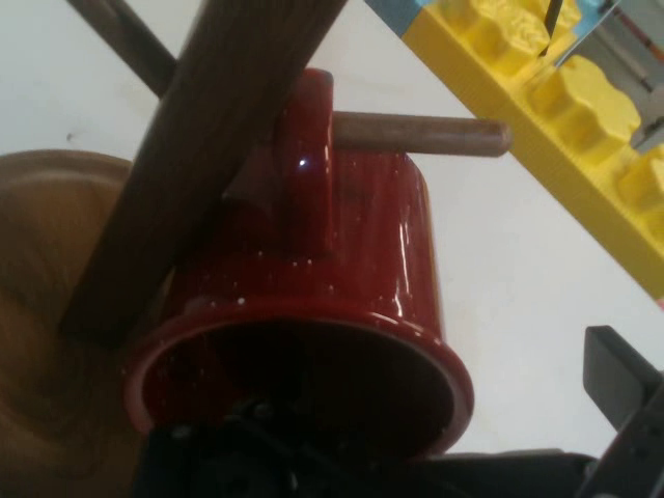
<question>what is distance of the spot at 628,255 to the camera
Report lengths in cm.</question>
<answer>78.1 centimetres.</answer>
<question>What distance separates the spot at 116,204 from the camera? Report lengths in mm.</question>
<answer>178 millimetres.</answer>
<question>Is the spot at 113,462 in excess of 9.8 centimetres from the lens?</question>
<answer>Yes.</answer>
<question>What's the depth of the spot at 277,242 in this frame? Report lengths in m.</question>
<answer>0.166 metres.</answer>
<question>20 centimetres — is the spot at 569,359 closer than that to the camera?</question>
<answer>No.</answer>
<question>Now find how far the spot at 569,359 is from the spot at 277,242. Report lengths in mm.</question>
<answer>294 millimetres.</answer>
